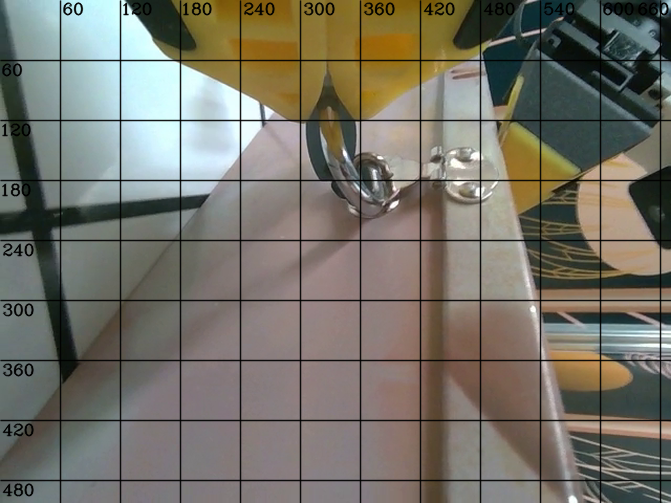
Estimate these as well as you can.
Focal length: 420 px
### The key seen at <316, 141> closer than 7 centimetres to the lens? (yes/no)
no

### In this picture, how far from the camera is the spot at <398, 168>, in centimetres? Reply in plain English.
Close to 10.0 centimetres.

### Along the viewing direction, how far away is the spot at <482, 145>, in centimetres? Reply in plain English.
Looks like 10.5 centimetres.

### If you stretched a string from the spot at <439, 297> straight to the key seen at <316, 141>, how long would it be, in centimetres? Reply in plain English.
Approximately 4.7 centimetres.

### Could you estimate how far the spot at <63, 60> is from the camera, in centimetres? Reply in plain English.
8.3 centimetres from the camera.

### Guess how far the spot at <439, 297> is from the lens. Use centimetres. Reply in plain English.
Looks like 6.9 centimetres.

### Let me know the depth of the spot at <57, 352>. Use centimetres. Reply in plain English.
Maybe 7.9 centimetres.

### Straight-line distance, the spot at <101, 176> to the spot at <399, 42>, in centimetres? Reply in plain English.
It comes to 6.9 centimetres.

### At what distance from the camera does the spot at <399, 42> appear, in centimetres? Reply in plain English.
Roughly 7.2 centimetres from the viewpoint.

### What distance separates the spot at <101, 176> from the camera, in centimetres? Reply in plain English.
That's 9.1 centimetres.

